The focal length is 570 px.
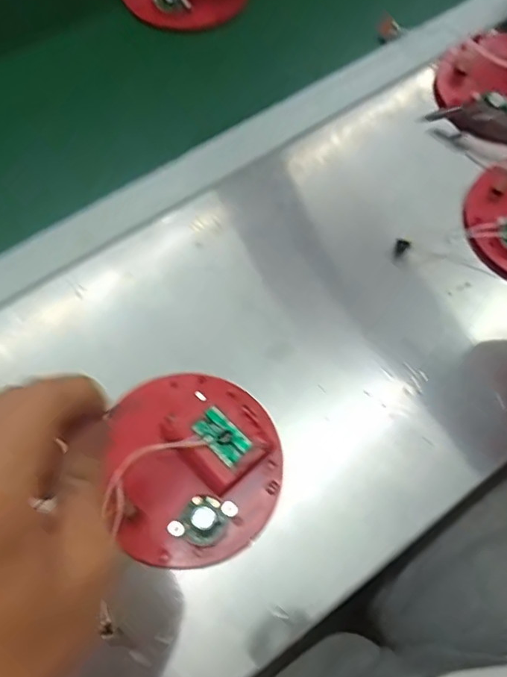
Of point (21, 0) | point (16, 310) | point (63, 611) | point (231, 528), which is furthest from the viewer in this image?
point (21, 0)

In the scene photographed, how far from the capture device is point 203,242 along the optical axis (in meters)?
0.443

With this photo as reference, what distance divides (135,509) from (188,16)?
0.473 metres

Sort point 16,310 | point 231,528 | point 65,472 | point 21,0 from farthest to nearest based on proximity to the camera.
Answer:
1. point 21,0
2. point 16,310
3. point 231,528
4. point 65,472

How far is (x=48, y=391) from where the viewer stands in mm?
200

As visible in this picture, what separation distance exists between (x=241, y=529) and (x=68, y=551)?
16.3cm

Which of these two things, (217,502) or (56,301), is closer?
(217,502)

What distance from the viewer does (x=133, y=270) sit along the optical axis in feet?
1.419

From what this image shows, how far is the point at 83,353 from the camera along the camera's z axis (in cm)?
39.7

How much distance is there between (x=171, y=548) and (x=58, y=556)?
6.00 inches

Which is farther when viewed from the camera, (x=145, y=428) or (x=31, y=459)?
(x=145, y=428)

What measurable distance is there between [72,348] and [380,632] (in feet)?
1.219

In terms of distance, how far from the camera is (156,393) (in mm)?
372

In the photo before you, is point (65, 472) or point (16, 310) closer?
point (65, 472)

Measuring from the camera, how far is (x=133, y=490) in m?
0.346

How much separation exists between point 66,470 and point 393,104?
0.446 m

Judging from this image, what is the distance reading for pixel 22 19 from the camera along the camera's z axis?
2.000 feet

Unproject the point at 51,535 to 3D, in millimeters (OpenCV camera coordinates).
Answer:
(-73, 71, 197)

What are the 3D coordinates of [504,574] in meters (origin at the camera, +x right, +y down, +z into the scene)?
(0.216, 0.204, 0.482)

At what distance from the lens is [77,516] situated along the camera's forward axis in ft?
0.677

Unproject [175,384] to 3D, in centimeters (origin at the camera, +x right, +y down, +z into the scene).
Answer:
(-5.3, 3.2, 37.9)

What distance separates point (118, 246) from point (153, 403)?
0.141 meters

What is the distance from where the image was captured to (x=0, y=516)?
0.175m
